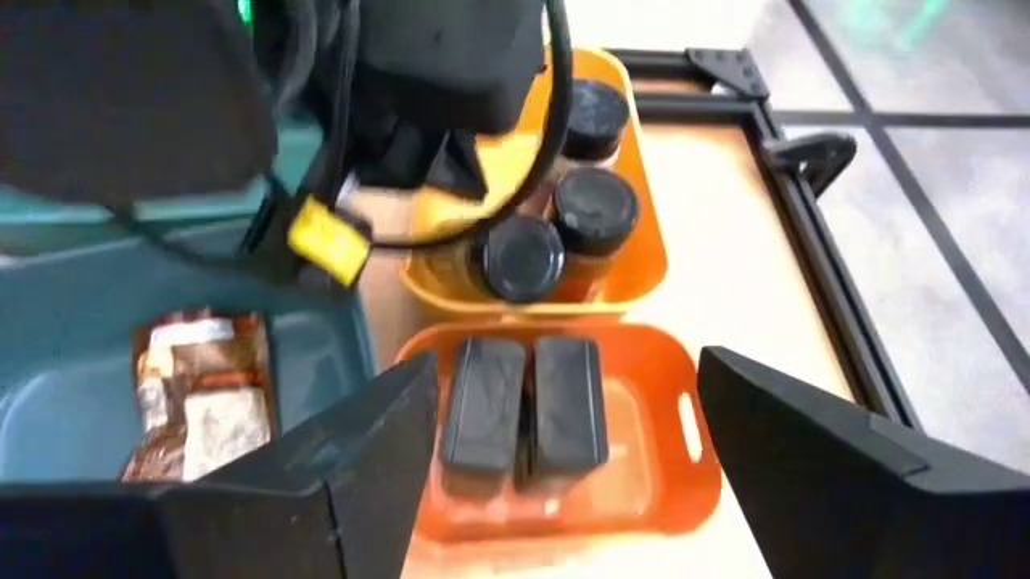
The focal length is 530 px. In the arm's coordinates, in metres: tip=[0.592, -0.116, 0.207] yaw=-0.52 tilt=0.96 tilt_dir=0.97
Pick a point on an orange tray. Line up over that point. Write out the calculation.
Orange tray: pixel (652, 459)
Where the gripper would land: (491, 535)
Gap right in the picture ≈ 0.091 m
Gap up in the picture ≈ 0.043 m
Picture right, in the arm's axes = (cos(yaw), sin(yaw)) = (cos(-0.52), sin(-0.52)) = (0.868, -0.497)
Picture up, in the arm's axes = (-sin(yaw), cos(yaw)) = (0.497, 0.868)
Move = gap right · picture right + gap up · picture up = 0.091 · (0.868, -0.497) + 0.043 · (0.497, 0.868) = (0.100, -0.008) m
New position = tip + move = (0.592, -0.116) + (0.100, -0.008) = (0.692, -0.124) m
Length of the move = √(0.100² + (-0.008)²) = 0.100 m
Already lined up (within 0.02 m)? 0.100 ≥ 0.02, so no
